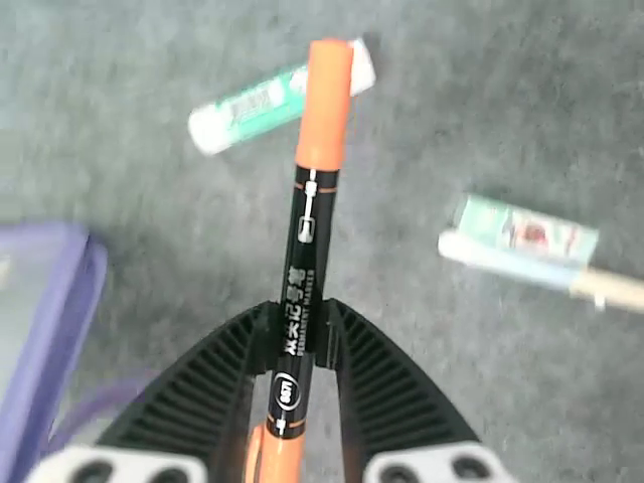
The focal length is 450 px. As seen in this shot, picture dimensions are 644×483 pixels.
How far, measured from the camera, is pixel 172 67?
0.21 metres

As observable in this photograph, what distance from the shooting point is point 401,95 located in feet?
0.67

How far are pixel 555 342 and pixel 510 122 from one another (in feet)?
0.35

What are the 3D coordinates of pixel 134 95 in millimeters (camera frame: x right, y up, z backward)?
(-95, 71, -220)

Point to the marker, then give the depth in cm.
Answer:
[313, 201], 12.1 cm

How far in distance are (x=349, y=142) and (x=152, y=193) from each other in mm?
103

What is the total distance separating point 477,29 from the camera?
19.5cm

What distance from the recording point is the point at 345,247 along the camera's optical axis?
222 mm

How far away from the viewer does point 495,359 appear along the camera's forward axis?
223mm

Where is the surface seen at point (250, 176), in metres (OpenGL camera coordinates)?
(-0.040, 0.032, -0.221)

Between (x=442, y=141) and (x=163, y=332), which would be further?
(x=163, y=332)

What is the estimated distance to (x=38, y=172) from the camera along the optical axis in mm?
235

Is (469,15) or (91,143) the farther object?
(91,143)

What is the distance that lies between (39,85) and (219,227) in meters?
0.11

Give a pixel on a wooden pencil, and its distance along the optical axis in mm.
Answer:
(612, 288), 204 mm

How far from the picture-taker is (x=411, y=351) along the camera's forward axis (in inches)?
8.96

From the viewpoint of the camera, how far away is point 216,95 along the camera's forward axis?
8.47 inches

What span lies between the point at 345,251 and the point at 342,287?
0.02 metres

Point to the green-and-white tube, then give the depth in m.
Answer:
(242, 115), 0.212 m
